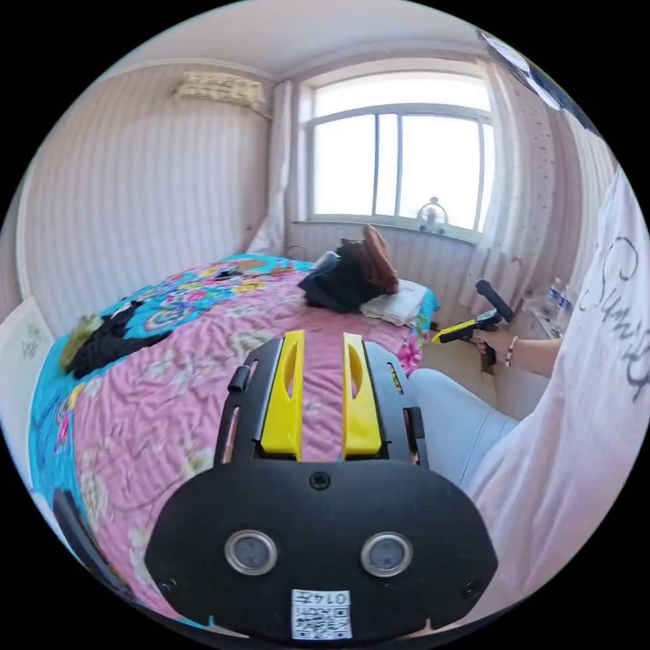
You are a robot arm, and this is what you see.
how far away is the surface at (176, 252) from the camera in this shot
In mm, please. 1620 millimeters from the camera.
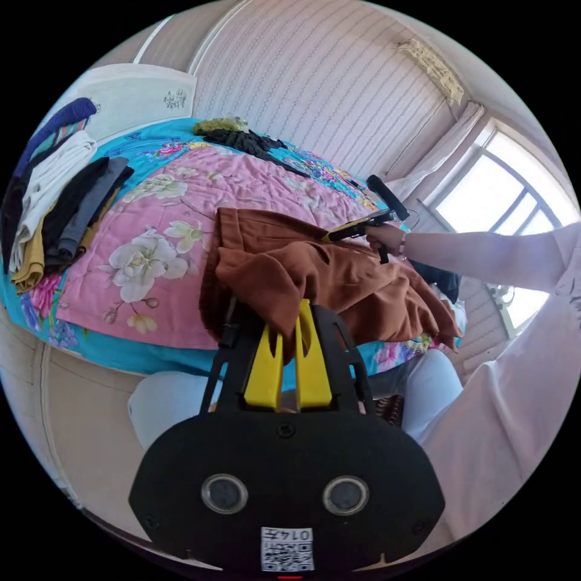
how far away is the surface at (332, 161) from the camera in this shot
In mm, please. 1895 millimeters from the camera.
